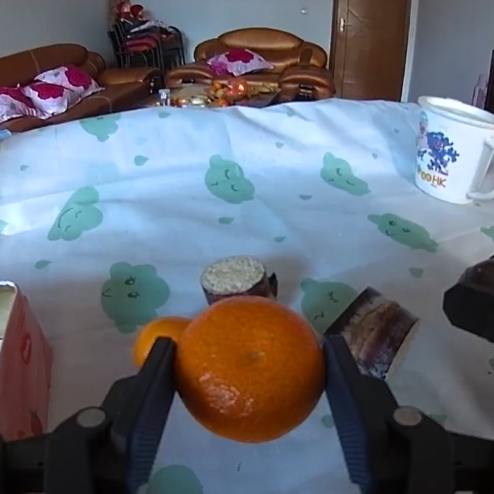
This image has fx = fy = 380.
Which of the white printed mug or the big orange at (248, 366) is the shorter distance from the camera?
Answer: It looks like the big orange is nearer.
